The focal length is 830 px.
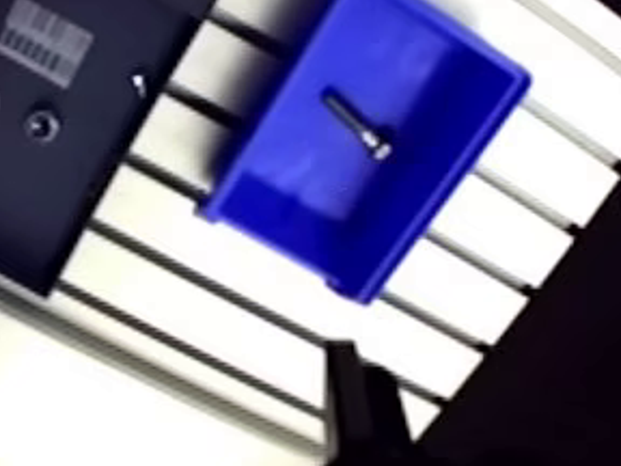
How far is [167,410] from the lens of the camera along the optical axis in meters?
0.542

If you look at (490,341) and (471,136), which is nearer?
(471,136)

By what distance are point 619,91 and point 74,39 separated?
319 mm

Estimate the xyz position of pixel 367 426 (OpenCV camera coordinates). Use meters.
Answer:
(0.009, 0.031, 0.130)

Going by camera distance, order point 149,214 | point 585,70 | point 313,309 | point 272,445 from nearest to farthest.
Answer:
1. point 585,70
2. point 149,214
3. point 313,309
4. point 272,445

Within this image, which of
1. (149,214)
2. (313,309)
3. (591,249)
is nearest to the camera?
(149,214)

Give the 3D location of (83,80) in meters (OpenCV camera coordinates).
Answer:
(-0.129, -0.087, 0.454)

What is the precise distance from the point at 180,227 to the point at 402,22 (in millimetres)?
180

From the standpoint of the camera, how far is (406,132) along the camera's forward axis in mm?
474

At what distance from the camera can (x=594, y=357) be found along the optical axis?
1657mm

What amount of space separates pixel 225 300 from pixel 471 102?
0.200 metres

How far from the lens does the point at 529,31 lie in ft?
1.482

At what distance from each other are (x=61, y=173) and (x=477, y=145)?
0.242 m

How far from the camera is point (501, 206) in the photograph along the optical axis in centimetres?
49.6

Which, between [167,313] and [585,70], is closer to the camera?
[585,70]

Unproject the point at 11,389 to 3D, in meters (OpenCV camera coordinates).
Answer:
(-0.204, 0.107, 0.534)

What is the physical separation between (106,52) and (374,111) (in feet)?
0.509

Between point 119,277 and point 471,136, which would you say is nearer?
point 471,136

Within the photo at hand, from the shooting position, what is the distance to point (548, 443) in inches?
68.54

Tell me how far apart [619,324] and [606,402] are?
0.203m

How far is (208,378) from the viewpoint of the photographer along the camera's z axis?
54.6 centimetres

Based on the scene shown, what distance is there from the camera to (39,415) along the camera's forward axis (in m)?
0.542

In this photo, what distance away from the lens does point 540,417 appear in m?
1.714
